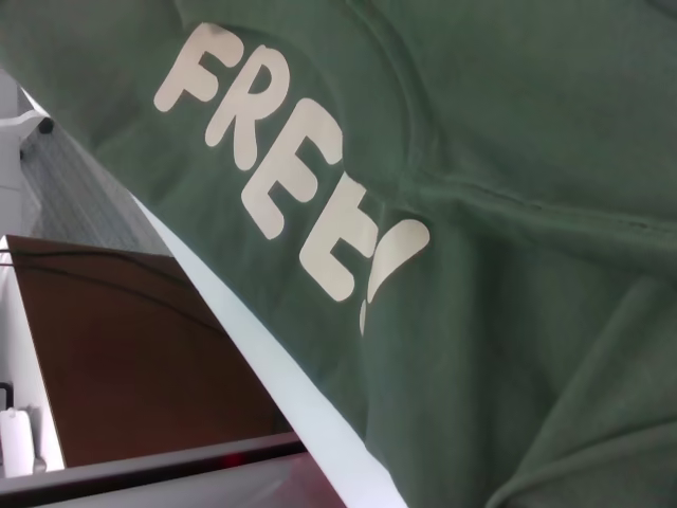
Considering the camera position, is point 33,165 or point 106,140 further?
point 33,165

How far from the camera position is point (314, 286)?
30.0cm

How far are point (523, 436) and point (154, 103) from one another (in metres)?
0.289

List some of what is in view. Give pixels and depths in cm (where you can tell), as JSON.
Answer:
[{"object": "brown cabinet", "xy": [139, 361], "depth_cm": 90.0}, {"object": "shirt", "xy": [529, 159]}]

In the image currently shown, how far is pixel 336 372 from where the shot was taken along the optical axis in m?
0.290

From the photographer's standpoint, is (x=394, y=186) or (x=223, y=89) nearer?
(x=394, y=186)

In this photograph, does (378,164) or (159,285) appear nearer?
(378,164)

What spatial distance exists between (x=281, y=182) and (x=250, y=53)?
7.6 cm

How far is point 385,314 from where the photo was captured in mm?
264

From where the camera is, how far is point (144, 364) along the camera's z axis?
0.900 metres

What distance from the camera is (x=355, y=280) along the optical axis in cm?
28.2

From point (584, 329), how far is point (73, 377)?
745 millimetres

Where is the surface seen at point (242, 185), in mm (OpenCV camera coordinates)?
(-54, -37, 338)

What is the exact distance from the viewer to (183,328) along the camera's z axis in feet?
3.303

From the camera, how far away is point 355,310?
28.2cm

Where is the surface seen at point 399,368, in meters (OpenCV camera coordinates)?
(0.022, 0.045, 0.257)

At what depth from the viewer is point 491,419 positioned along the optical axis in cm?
23.2

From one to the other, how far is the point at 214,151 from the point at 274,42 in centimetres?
6.8
